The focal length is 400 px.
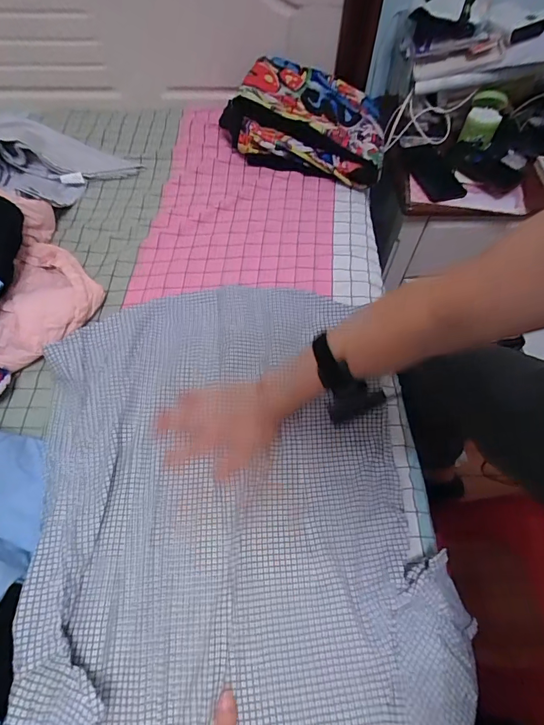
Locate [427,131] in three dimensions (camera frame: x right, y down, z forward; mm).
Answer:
(361, -535, 917)

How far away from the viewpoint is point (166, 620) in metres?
0.446

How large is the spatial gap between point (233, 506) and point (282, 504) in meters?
0.063

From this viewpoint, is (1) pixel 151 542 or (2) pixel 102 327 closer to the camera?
(1) pixel 151 542

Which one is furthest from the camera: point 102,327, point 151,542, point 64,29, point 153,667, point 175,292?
point 64,29

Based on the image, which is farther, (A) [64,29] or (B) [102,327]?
(A) [64,29]

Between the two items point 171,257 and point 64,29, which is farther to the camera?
point 64,29

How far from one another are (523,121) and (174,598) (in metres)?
1.114

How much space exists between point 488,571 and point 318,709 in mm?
697

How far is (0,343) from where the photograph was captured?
57.0cm

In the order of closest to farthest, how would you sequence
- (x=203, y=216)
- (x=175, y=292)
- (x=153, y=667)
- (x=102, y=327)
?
(x=153, y=667), (x=102, y=327), (x=175, y=292), (x=203, y=216)

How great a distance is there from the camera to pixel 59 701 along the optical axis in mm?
380

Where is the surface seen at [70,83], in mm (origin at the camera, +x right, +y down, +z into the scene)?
(-475, -657, 931)

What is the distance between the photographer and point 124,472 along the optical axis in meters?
0.515

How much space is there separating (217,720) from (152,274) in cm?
61.4

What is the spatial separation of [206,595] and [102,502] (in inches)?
6.66

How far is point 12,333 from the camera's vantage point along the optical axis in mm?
568

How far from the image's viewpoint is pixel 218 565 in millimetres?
478

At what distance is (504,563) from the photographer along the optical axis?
90.7 centimetres

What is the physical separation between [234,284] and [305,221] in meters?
0.203

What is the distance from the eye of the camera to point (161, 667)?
1.379 ft

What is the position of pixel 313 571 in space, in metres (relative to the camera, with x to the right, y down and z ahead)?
(0.048, 0.245, 0.464)

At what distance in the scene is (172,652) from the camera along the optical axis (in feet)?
1.408
